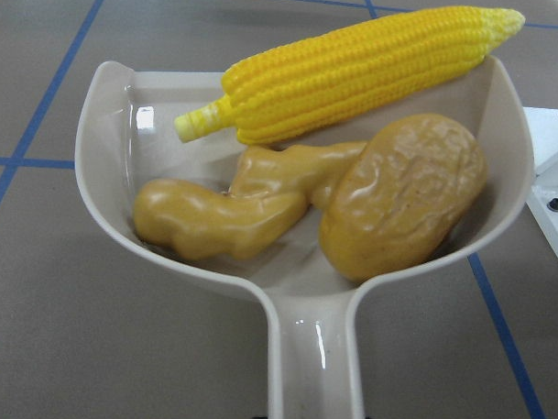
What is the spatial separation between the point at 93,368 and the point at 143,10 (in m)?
0.487

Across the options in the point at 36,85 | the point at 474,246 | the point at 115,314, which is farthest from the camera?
the point at 36,85

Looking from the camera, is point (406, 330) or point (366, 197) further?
point (406, 330)

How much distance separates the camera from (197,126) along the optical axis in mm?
214

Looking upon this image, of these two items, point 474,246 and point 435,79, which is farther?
point 435,79

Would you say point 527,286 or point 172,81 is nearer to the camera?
point 172,81

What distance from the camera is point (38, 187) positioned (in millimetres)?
356

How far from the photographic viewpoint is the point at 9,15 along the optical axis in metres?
0.533

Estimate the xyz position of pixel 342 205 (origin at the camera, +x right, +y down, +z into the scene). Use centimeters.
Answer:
(2.7, -0.2, 18.0)

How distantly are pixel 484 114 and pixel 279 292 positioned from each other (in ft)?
0.486

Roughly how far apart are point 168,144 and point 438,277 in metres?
0.235

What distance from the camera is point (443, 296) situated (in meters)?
0.331

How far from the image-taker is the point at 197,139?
237 mm

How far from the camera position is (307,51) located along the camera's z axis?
0.692 ft

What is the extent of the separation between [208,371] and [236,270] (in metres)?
0.102

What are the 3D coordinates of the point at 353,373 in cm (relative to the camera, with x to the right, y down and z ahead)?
(2.3, 5.1, 13.3)

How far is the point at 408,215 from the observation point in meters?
0.172

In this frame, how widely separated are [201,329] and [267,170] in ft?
0.469

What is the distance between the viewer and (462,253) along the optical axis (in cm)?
15.5

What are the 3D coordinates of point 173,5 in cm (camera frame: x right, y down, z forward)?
(-14.7, -28.3, 59.5)

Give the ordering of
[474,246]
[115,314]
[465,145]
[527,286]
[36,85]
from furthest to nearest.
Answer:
[36,85] > [527,286] > [115,314] > [465,145] > [474,246]

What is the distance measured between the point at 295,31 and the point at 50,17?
0.314 meters

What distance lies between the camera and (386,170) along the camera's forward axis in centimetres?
17.7
